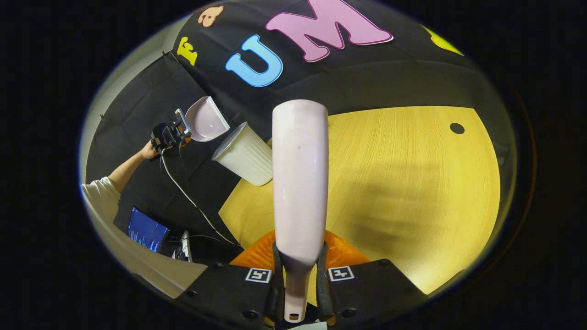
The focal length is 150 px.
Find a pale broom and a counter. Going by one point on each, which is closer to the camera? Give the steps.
Pale broom: pixel (300, 183), depth ≈ 8.7 cm
Counter: pixel (412, 183), depth ≈ 24.6 cm
Depths: 8.7 < 24.6
Closer: pale broom
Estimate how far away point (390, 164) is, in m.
0.316
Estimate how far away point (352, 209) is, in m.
0.316
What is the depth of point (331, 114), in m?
0.657
